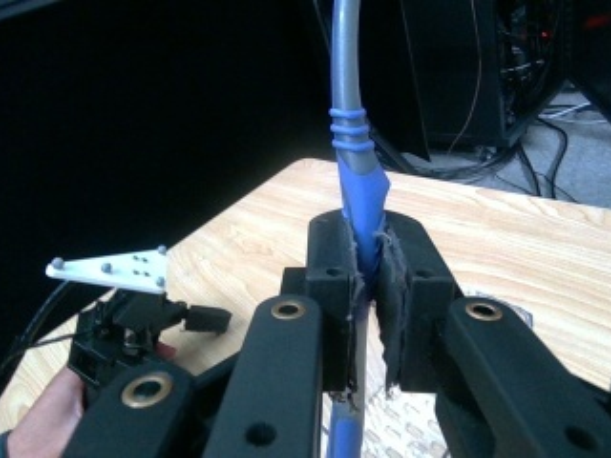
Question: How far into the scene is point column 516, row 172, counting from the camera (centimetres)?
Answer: 151.8 cm

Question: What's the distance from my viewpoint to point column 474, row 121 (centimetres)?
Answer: 158.8 cm

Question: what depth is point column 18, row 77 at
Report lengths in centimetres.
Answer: 84.1 cm

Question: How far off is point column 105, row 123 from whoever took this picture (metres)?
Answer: 0.967 m

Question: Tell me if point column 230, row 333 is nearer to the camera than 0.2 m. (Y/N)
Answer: N

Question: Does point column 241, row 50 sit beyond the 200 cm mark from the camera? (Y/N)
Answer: N

